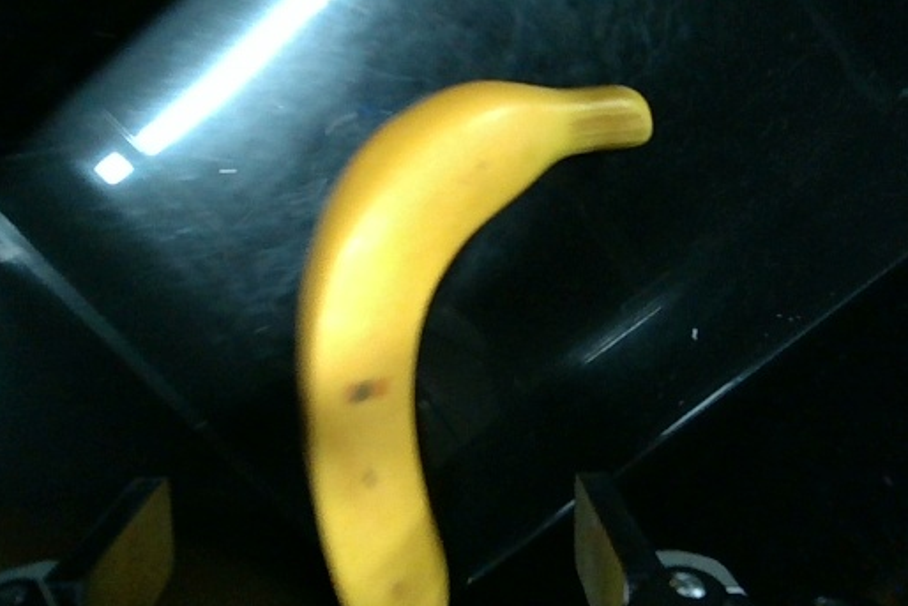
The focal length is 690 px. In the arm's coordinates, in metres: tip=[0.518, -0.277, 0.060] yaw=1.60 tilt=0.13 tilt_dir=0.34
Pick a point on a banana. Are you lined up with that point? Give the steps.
Banana: at (380, 368)
Where the gripper would land: (379, 436)
Gap right in the picture: about 0.002 m
Gap up in the picture: about 0.020 m
Picture right, in the arm's axes = (cos(yaw), sin(yaw)) = (cos(1.60), sin(1.60)) = (-0.029, 1.000)
Picture up, in the arm's axes = (-sin(yaw), cos(yaw)) = (-1.000, -0.029)
Move = gap right * picture right + gap up * picture up = 0.002 * (-0.029, 1.000) + 0.020 * (-1.000, -0.029) = (-0.020, 0.001) m
New position = tip + move = (0.518, -0.277) + (-0.020, 0.001) = (0.498, -0.276) m
Length of the move = sqrt((-0.020)^2 + 0.001^2) = 0.02002 m
Lined up (within 0.02 m)? 0.02002 >= 0.02, so no
